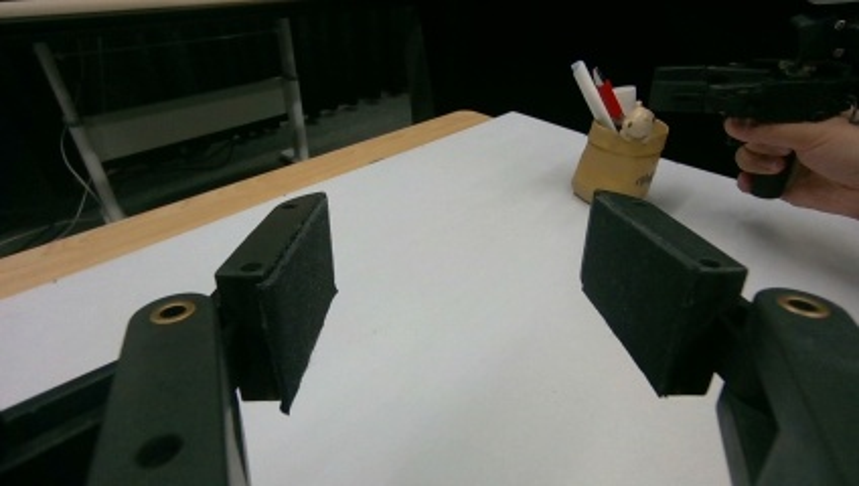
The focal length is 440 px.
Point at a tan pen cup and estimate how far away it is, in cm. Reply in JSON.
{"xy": [618, 160], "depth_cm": 41.9}
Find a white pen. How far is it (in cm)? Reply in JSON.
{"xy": [580, 69], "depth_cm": 41.6}
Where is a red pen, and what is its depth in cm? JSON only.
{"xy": [604, 86], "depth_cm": 41.3}
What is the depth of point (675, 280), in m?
0.08
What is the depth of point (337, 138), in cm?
227.6
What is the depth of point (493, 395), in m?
0.27
